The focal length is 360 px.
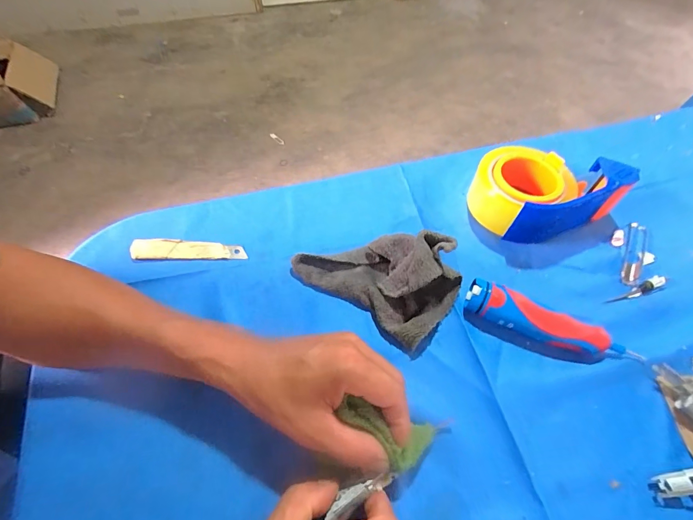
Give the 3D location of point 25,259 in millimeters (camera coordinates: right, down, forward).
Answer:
(-254, 0, 282)

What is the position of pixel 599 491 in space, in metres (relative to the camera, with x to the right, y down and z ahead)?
(0.199, 0.182, 0.281)

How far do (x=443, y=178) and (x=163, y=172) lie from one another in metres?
1.21

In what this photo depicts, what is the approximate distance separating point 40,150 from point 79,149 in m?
0.13

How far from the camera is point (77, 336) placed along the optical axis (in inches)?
10.45

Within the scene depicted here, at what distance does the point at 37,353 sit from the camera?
281 mm

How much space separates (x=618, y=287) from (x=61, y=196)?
154.5 cm

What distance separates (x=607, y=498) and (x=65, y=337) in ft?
1.42

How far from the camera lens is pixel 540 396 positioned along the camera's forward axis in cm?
31.6

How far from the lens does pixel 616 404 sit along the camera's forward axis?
31.2 cm

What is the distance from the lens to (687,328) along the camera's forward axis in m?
0.35

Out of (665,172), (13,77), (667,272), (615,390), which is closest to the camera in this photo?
(615,390)

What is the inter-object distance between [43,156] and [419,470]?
1.64 m

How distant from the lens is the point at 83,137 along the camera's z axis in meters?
1.36

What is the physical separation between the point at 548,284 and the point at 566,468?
6.71 inches

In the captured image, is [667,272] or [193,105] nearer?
[667,272]

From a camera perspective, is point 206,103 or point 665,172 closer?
point 665,172

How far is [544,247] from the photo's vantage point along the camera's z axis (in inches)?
15.55

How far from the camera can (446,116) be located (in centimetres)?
150.4

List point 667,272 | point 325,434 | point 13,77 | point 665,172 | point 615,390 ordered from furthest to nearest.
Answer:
point 13,77 > point 665,172 > point 667,272 > point 615,390 > point 325,434

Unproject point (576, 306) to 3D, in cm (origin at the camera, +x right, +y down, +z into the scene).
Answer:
(23.3, 4.7, 36.2)

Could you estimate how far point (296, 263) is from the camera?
358 mm

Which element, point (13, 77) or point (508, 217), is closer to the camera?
point (508, 217)
